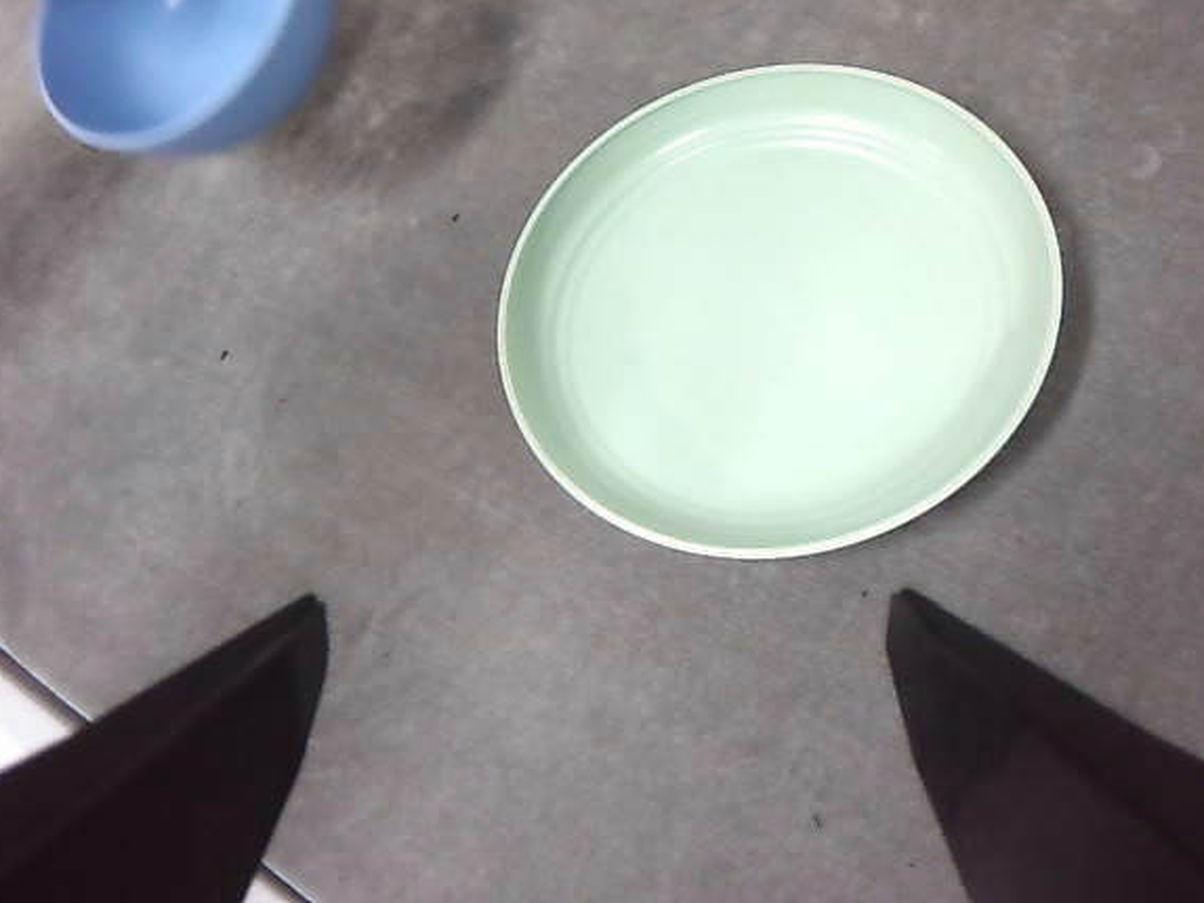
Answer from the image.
Question: The green plate — how wide is it in reality? In centimetres, please.
Answer: 20

Question: From the camera's point of view, is the blue bowl or the green plate farther away?
Answer: blue bowl

